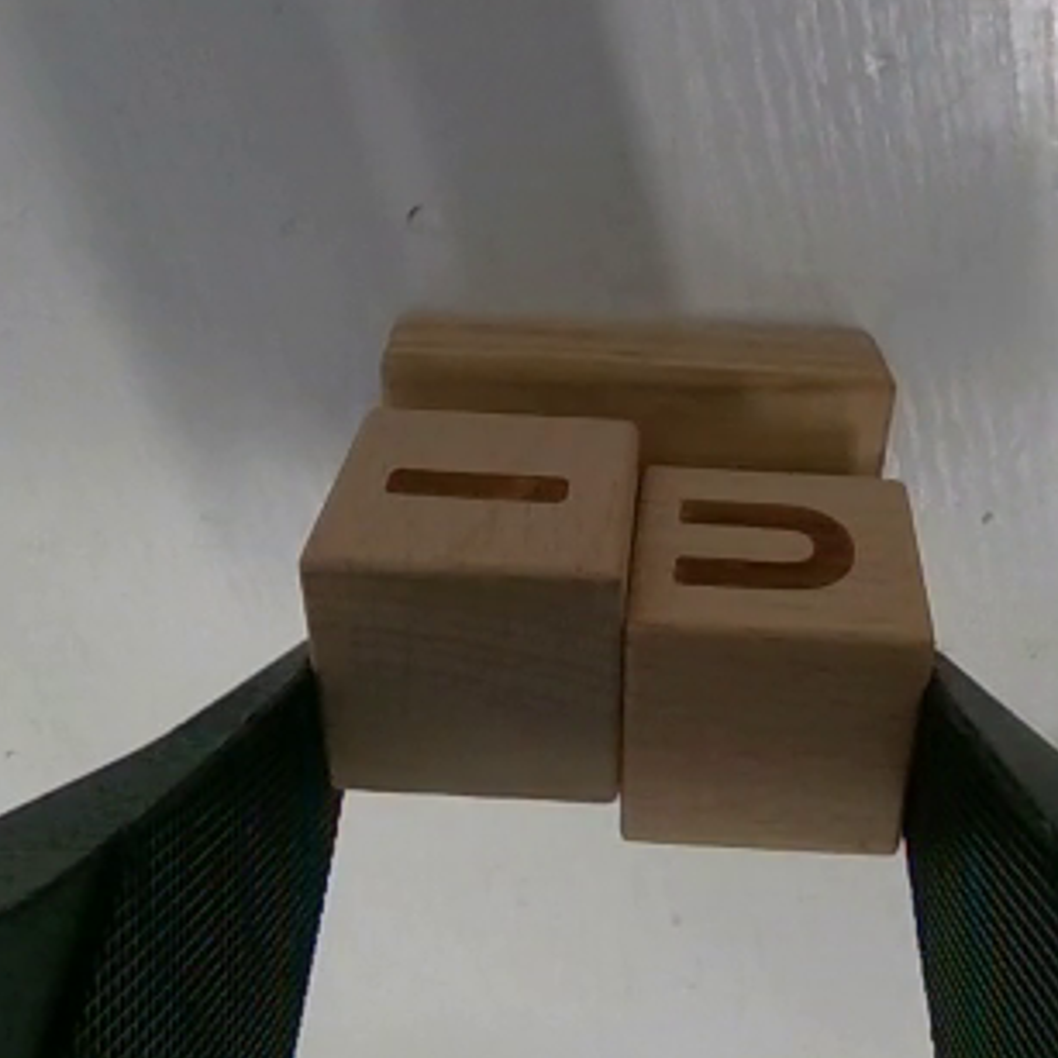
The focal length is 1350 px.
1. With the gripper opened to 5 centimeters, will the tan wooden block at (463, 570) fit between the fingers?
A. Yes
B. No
A. Yes
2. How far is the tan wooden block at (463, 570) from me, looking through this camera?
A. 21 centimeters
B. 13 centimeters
B. 13 centimeters
